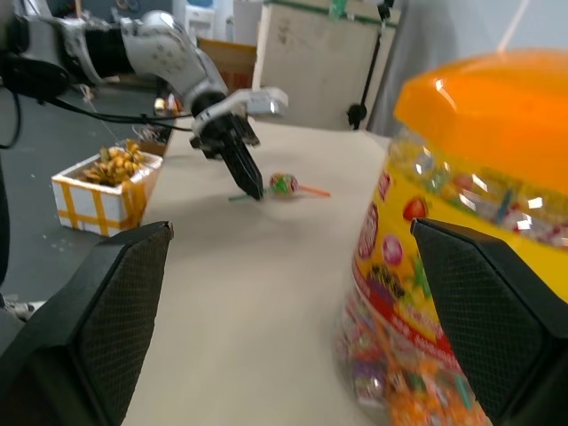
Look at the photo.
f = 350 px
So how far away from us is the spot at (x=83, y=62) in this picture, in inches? 15.0 in
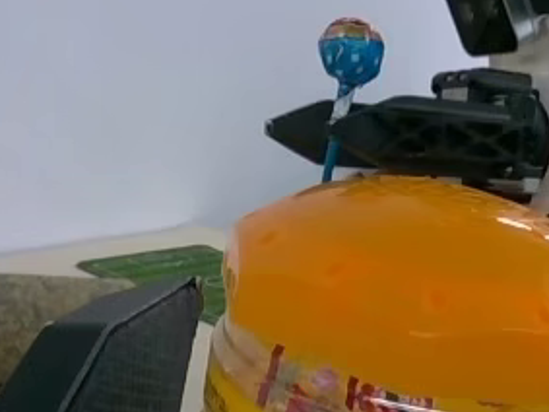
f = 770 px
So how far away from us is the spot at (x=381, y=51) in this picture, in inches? 11.6 in
